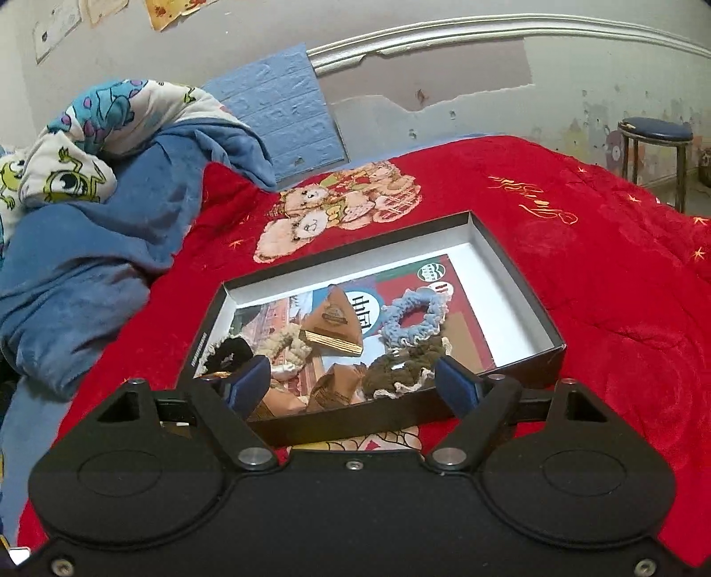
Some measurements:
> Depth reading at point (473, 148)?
about 25.1 inches
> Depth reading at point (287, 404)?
about 9.3 inches
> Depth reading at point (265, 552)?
about 1.3 inches
